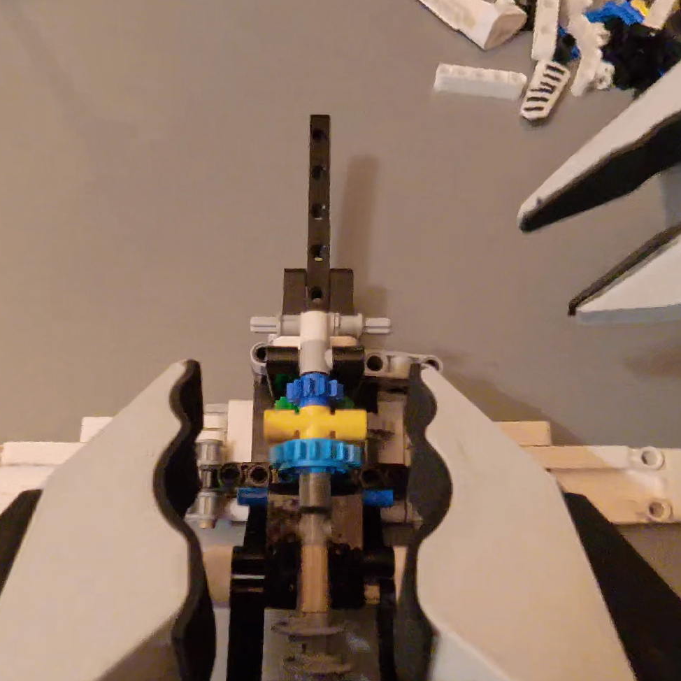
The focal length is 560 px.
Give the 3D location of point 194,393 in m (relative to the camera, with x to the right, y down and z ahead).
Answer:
(-0.033, 0.013, 0.121)

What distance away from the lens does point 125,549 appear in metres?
0.076

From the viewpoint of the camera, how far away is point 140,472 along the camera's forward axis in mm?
92

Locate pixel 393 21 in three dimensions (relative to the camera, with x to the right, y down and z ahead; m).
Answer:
(0.024, -0.151, 0.306)

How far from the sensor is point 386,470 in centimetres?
14.7

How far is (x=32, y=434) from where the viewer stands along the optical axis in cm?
18.5

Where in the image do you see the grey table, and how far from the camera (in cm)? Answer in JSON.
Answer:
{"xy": [7, 189], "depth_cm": 24.1}

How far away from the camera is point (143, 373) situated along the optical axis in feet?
0.654

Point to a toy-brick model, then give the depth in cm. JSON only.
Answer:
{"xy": [315, 443], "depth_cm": 12.3}

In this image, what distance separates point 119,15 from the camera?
0.990ft

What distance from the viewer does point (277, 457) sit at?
12.5 cm

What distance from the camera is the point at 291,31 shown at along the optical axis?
29.9 centimetres
